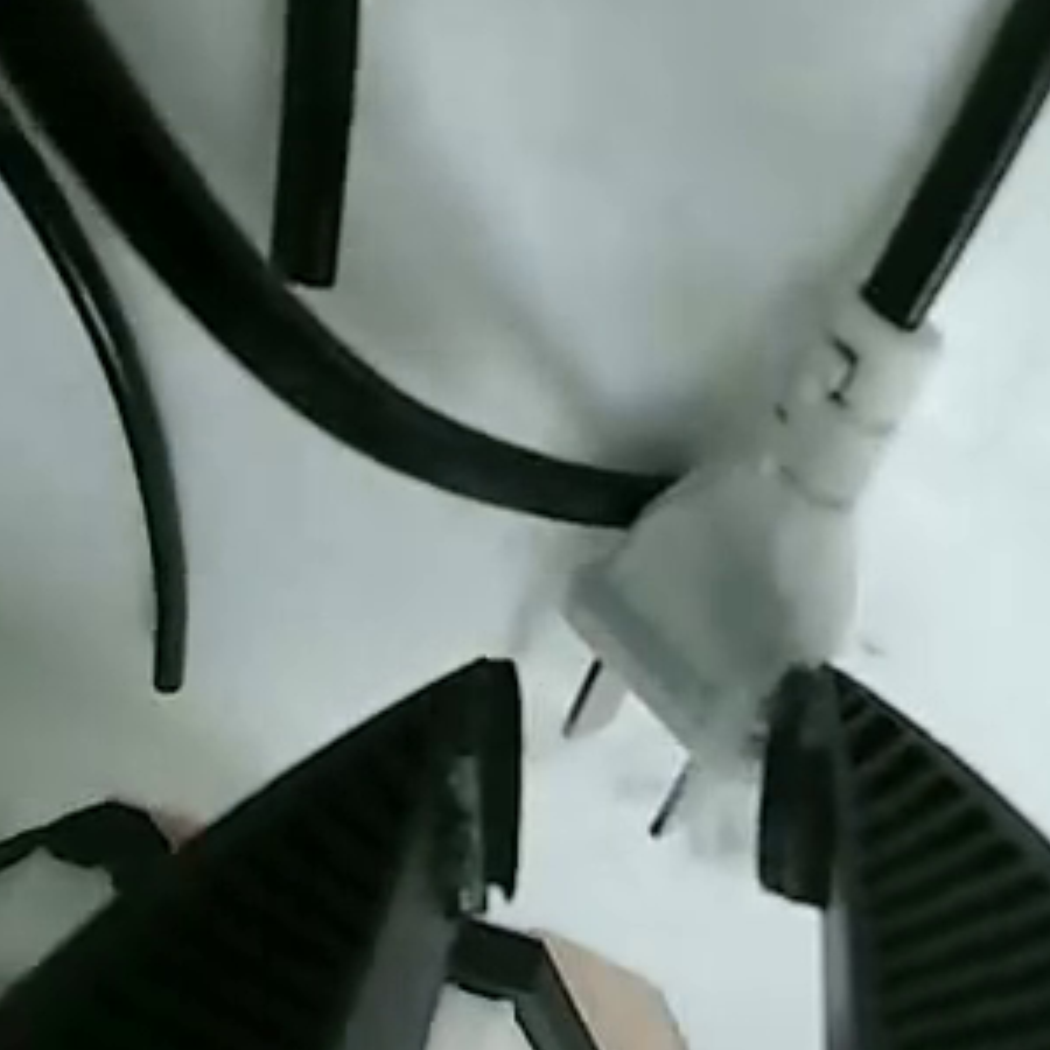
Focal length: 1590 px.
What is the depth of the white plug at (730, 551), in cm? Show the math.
Physical span ~ 1.8 cm
Endpoints: (648, 513), (851, 608)
Apparent span = sqrt((851 - 648)**2 + (608 - 513)**2) = 224 px
Depth = focal length * physical span / apparent span = 1590 * 1.8 / 224 = 12.8 cm
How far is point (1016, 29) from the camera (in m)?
0.099
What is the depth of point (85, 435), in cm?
14.6
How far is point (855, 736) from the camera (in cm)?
12.0
